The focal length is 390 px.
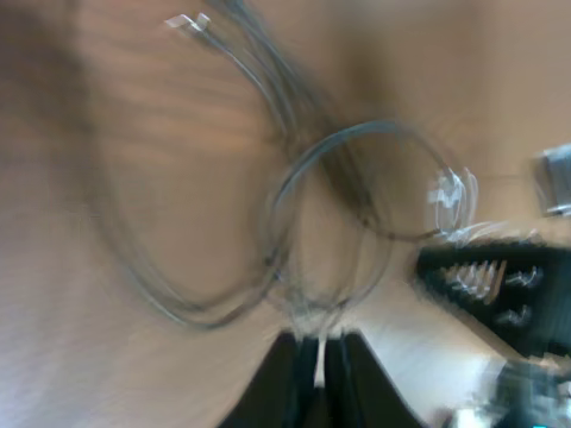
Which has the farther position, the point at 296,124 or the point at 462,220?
the point at 462,220

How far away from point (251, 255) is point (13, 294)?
0.440 feet

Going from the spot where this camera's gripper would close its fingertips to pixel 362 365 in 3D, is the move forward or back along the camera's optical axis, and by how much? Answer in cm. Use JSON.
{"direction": "back", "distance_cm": 2.5}

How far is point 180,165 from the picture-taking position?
0.23 meters

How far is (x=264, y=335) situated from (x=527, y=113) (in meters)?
0.72

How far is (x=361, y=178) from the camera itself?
37.8 cm

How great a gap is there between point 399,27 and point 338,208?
0.848 ft

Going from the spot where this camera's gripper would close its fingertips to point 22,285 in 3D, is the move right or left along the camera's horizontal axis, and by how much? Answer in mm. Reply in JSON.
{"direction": "left", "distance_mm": 120}

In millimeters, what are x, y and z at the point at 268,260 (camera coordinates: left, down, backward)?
(12, 34, -282)

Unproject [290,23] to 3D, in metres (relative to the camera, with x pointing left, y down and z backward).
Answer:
(-0.005, -0.152, -0.307)

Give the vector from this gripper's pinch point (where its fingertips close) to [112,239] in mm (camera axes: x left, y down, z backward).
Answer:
(95, -21, -108)

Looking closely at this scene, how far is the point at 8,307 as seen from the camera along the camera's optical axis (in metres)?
0.17

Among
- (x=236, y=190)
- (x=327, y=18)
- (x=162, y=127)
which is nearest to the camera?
(x=162, y=127)

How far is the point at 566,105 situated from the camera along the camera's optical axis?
0.67m

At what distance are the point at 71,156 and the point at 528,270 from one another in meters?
0.23

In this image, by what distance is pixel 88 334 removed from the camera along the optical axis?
193mm

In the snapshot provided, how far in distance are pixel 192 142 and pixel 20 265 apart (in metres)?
0.11

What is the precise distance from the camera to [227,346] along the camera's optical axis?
0.25 m

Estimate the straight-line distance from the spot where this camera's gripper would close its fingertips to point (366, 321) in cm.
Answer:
30.2

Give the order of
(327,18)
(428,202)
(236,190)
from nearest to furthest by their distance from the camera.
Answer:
(236,190) → (327,18) → (428,202)

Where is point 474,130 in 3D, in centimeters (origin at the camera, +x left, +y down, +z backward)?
(-33.8, -15.1, -66.2)

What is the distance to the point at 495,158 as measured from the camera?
0.77 m

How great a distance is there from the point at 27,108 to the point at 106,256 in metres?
0.07

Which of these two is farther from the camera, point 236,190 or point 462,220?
point 462,220

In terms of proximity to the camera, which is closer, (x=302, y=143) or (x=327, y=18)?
(x=302, y=143)

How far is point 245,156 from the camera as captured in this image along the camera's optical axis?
26.9 cm

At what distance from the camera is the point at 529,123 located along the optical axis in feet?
2.36
